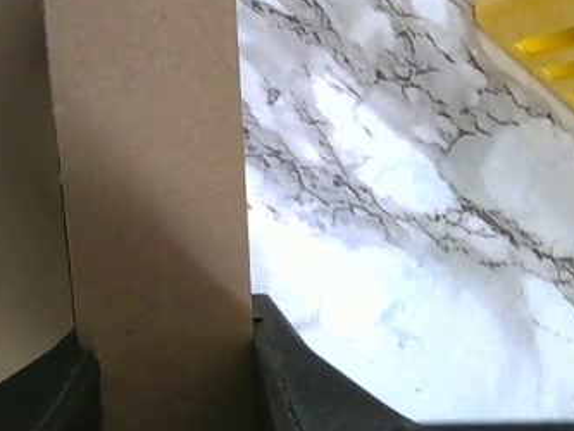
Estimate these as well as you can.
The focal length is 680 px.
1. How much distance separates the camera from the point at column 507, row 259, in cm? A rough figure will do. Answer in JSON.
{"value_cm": 29}
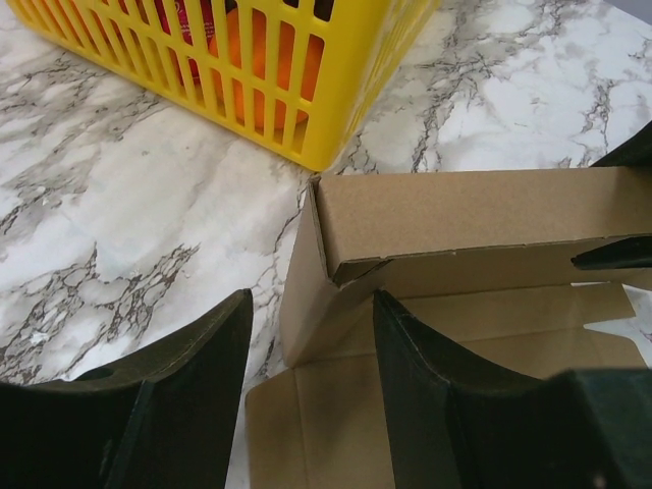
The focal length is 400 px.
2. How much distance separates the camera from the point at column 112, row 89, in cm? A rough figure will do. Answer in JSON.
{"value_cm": 29}
